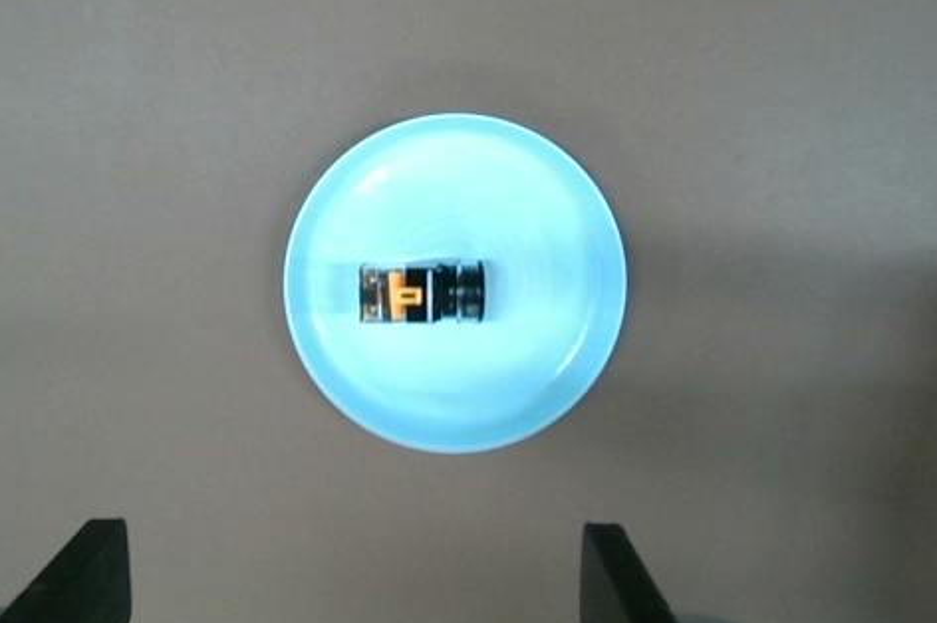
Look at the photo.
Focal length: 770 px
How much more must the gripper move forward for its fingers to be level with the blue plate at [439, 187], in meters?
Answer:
0.268 meters forward.
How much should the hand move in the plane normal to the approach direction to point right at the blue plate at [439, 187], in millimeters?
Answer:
The gripper should go 30 millimeters to the right and 87 millimeters up.
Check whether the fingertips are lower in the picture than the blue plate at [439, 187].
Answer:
Yes.
